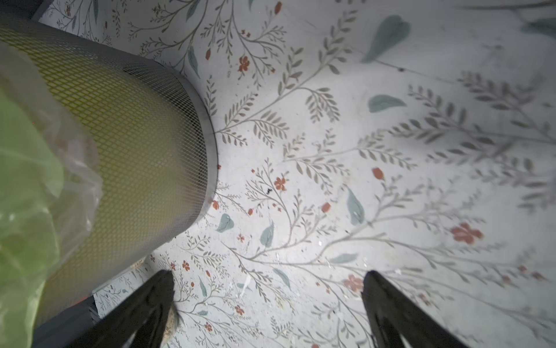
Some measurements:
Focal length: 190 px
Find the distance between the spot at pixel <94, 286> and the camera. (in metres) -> 0.154m
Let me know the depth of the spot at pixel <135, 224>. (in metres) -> 0.156m
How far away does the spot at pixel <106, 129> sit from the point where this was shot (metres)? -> 0.132m
